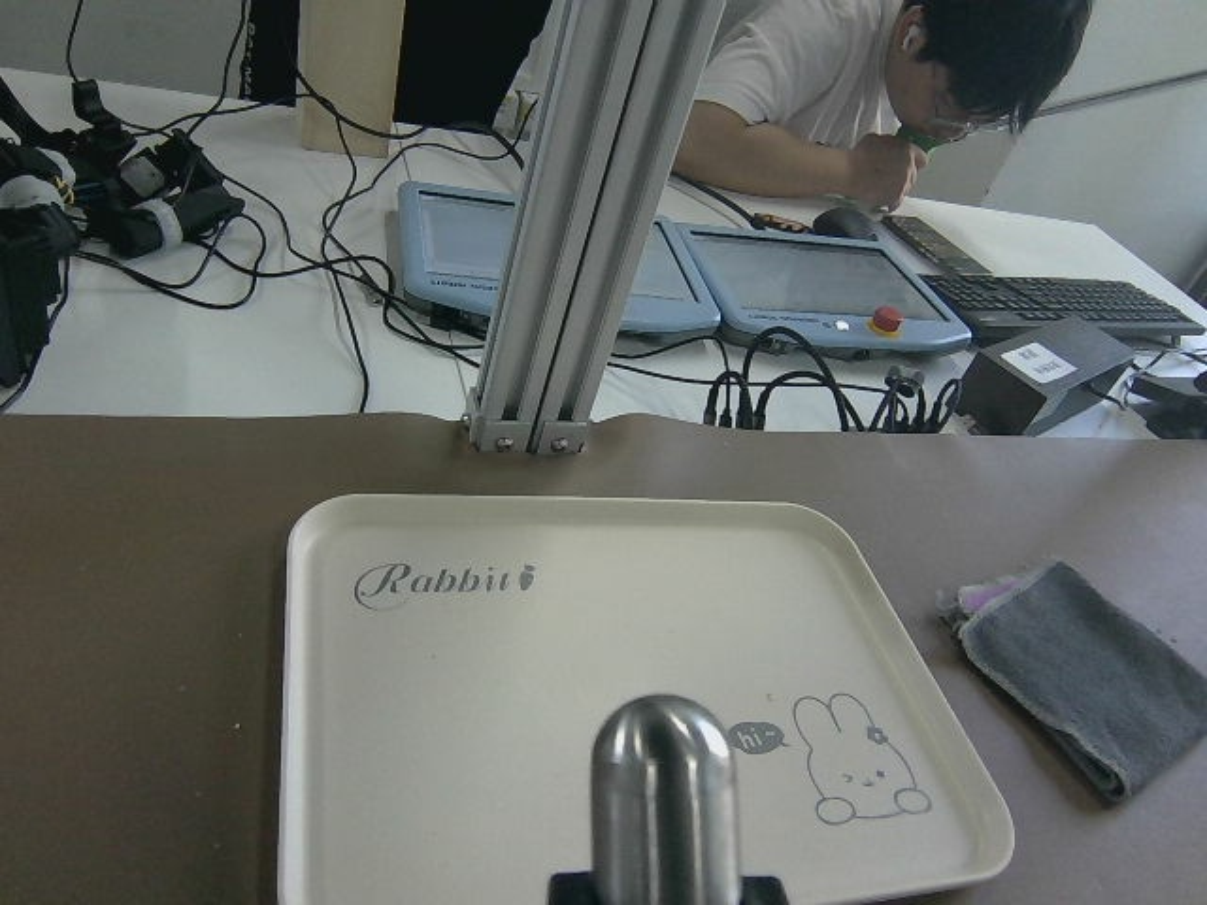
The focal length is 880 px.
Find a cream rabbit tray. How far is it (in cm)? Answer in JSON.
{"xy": [472, 632], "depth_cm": 40.3}
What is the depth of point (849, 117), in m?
1.197
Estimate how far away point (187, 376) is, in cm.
63.9
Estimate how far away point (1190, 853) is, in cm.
41.5
